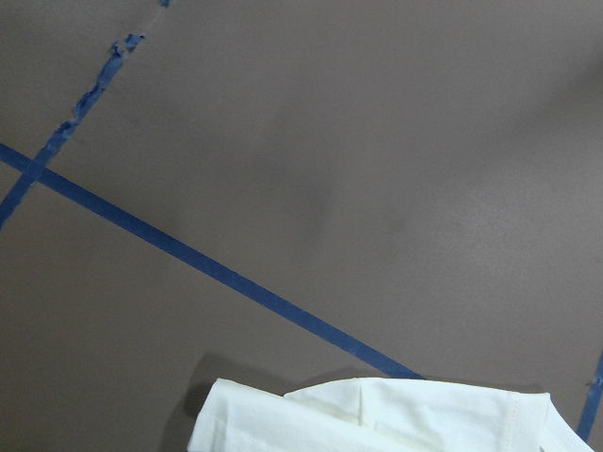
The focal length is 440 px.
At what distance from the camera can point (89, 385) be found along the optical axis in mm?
254

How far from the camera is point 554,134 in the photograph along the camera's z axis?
33.5 cm

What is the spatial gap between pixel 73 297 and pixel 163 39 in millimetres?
182

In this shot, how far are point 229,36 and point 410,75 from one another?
0.443 ft

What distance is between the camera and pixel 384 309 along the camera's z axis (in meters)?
0.288

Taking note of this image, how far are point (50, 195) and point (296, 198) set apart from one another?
15.4 centimetres

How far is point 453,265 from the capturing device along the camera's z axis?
300 mm

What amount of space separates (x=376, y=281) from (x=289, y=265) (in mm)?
59

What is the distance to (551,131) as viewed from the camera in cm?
33.5

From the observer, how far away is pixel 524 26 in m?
0.350

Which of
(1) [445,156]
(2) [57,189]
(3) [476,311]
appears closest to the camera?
(2) [57,189]

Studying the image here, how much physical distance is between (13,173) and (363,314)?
0.779 feet

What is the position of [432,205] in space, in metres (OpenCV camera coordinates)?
(0.092, -0.016, 0.308)

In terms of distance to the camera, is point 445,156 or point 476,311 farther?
point 445,156

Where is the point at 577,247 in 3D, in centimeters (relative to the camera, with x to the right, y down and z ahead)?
(20.0, 1.3, 31.8)

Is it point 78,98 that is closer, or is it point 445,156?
point 78,98

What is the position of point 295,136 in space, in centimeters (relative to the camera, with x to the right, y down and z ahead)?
(-0.5, -6.4, 30.3)

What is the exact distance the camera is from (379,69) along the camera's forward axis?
12.74 inches

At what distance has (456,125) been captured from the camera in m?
0.323

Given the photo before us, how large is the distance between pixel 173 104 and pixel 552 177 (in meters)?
0.279

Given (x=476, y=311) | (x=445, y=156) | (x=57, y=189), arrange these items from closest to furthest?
(x=57, y=189) → (x=476, y=311) → (x=445, y=156)

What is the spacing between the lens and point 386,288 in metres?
0.291

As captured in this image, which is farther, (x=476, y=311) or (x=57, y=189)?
(x=476, y=311)
